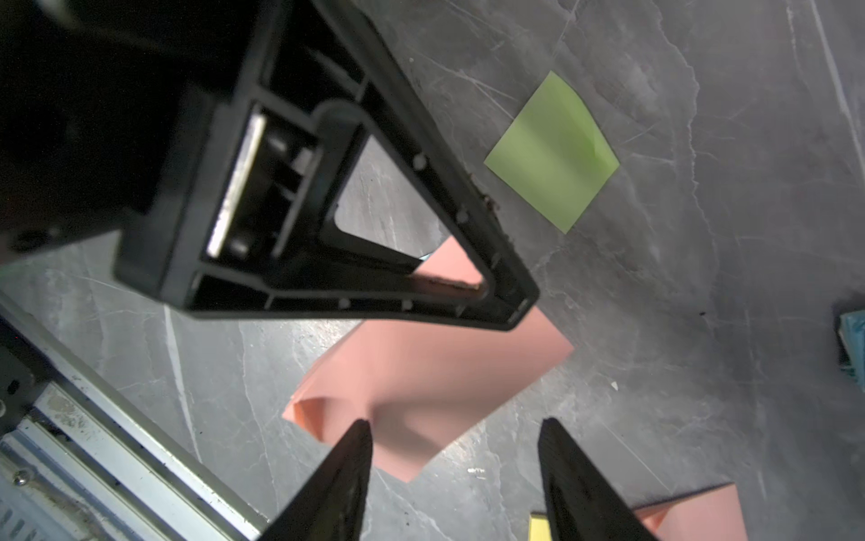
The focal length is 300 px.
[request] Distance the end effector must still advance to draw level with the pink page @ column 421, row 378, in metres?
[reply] 0.006
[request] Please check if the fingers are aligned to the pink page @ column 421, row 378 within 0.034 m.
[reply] Yes
